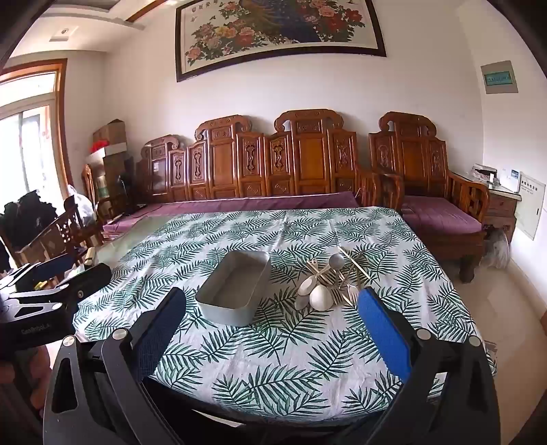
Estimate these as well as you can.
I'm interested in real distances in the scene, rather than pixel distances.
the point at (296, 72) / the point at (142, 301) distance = 1732 millimetres
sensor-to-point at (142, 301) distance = 466 millimetres
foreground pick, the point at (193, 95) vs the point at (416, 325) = The point at (416, 325)
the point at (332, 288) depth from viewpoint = 453 millimetres
